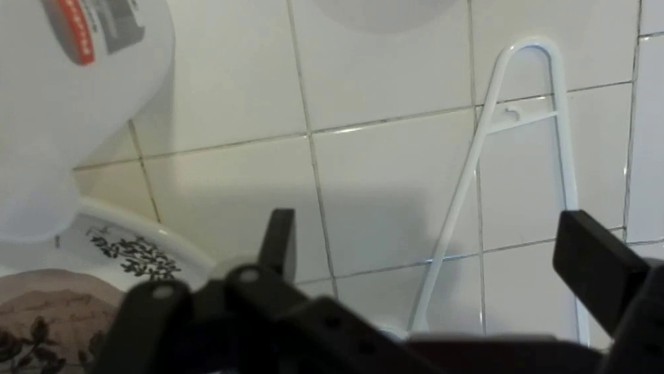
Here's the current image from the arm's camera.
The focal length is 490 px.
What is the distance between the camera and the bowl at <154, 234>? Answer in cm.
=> 27.7 centimeters
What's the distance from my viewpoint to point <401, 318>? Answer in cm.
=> 38.8 centimeters
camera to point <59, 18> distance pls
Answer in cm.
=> 15.3 centimeters
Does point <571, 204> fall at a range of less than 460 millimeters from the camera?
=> Yes
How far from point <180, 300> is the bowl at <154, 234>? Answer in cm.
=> 18.5 centimeters
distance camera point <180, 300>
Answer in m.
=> 0.106 meters
